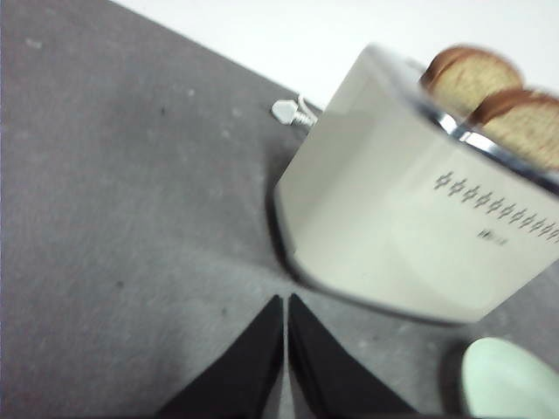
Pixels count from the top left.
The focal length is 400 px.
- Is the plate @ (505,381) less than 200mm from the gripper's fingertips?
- No
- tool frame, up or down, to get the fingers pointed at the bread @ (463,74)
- The gripper should go up.
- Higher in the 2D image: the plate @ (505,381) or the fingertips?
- The fingertips are higher in the 2D image.
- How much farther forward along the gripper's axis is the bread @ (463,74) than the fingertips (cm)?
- The bread @ (463,74) is 25.4cm ahead.
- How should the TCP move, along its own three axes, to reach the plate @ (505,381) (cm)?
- Move the gripper 21.9cm to the right, 23.2cm down and 21.0cm forward.
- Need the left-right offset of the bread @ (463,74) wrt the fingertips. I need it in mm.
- Looks like 150mm to the right.
